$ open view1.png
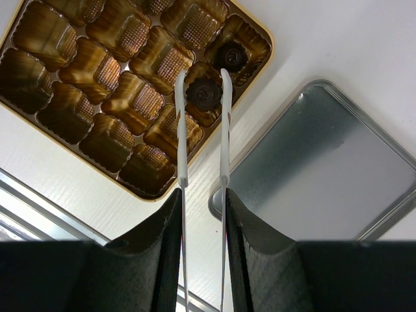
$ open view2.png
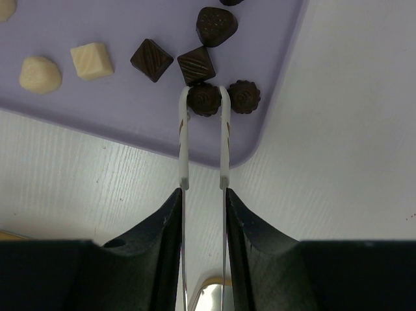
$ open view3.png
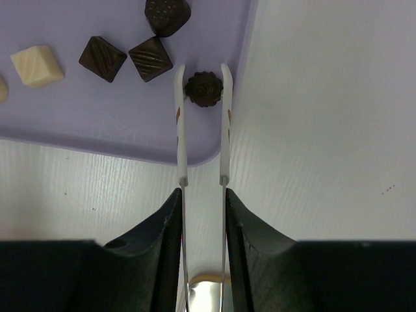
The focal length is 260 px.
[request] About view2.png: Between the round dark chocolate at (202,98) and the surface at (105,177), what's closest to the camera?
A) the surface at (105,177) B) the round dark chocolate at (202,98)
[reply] B) the round dark chocolate at (202,98)
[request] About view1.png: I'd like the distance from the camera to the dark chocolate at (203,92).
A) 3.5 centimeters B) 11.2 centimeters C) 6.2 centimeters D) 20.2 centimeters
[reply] D) 20.2 centimeters
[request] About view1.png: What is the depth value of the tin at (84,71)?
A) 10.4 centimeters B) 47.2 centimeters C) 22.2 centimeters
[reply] C) 22.2 centimeters
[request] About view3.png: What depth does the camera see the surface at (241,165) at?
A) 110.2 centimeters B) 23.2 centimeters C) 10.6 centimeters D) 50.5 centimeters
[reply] B) 23.2 centimeters
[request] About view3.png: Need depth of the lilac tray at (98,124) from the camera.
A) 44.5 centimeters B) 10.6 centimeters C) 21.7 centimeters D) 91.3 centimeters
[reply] C) 21.7 centimeters
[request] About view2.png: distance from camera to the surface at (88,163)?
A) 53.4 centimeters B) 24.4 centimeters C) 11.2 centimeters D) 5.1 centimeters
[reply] B) 24.4 centimeters
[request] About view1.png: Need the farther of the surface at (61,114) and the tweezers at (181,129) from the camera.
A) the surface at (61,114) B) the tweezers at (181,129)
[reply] A) the surface at (61,114)
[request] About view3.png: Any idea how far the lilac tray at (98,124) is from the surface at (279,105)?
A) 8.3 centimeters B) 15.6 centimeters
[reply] B) 15.6 centimeters
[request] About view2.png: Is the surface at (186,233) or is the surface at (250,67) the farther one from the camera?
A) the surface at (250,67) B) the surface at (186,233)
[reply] B) the surface at (186,233)
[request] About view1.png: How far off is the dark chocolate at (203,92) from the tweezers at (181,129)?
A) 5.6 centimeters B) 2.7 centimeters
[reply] A) 5.6 centimeters
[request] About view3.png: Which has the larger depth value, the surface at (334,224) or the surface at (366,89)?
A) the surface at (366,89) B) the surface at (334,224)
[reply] B) the surface at (334,224)
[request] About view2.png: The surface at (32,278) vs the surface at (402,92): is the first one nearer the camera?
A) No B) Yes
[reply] B) Yes
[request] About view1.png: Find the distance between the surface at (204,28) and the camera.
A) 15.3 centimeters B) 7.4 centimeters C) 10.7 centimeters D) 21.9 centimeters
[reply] D) 21.9 centimeters
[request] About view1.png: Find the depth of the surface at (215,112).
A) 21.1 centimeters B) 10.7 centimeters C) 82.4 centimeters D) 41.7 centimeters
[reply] A) 21.1 centimeters
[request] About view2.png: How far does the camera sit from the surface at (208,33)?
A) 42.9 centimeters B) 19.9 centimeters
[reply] B) 19.9 centimeters
